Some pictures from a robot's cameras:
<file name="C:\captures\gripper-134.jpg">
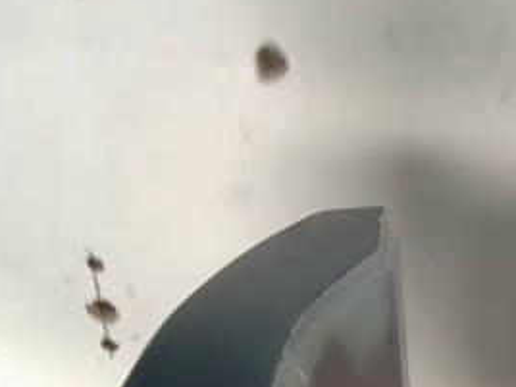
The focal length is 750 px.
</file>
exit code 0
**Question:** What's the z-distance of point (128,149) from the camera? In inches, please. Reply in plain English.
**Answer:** Roughly 9.5 inches.

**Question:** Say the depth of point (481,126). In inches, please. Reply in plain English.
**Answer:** 8.0 inches from the camera.

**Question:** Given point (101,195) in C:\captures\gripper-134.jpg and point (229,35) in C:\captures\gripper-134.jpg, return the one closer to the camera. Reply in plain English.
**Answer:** I'd say point (229,35) in C:\captures\gripper-134.jpg.

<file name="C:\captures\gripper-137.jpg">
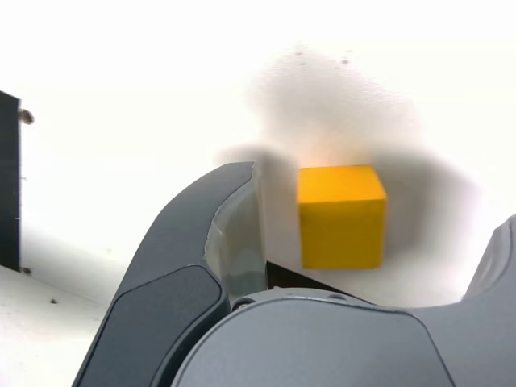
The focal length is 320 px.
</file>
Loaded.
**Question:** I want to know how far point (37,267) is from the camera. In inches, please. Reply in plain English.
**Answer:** I'd estimate 9.8 inches.

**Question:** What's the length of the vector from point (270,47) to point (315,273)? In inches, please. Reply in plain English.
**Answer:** Estimated: 5.7 inches.

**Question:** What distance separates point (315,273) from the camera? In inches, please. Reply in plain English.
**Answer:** I'd estimate 8.5 inches.

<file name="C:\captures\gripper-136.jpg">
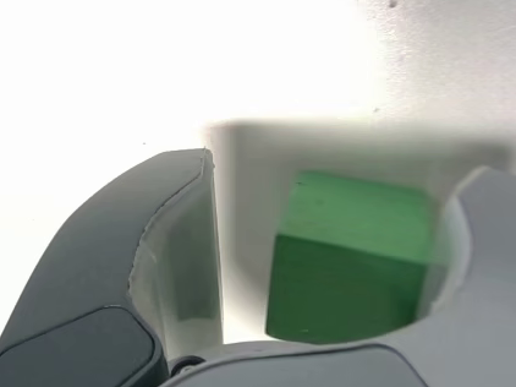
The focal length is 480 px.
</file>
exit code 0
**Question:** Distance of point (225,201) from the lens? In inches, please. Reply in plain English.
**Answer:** Roughly 6.9 inches from the viewpoint.

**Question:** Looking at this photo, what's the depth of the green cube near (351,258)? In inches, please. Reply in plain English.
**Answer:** Roughly 4.6 inches.

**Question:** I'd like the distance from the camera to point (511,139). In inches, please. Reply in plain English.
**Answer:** About 5.5 inches from the camera.

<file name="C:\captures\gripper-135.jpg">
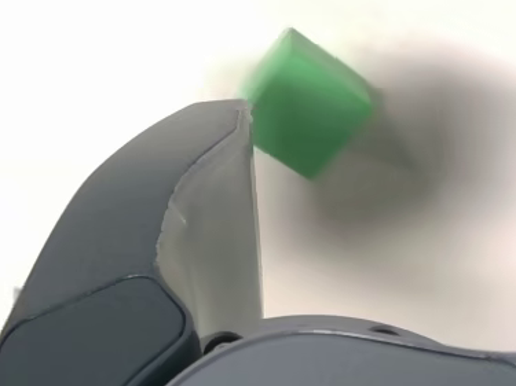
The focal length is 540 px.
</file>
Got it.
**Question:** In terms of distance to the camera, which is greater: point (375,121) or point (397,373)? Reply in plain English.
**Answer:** That's point (375,121).

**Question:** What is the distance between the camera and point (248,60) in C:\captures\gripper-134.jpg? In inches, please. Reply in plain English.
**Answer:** Roughly 8.5 inches from the viewpoint.

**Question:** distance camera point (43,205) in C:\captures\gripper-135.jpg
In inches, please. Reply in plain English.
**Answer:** Approximately 10.9 inches.

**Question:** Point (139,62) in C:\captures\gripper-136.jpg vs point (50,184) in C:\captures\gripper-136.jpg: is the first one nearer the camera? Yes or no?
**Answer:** yes

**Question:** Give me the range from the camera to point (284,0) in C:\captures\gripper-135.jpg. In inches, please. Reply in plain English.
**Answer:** Its depth is about 8.6 inches.

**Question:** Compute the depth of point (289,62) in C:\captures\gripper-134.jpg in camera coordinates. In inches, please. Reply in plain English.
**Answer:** About 8.3 inches from the camera.

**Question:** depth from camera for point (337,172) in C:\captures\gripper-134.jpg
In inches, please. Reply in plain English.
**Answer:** Its depth is about 8.8 inches.

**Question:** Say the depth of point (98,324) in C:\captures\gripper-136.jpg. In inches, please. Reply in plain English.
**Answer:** About 2.8 inches.

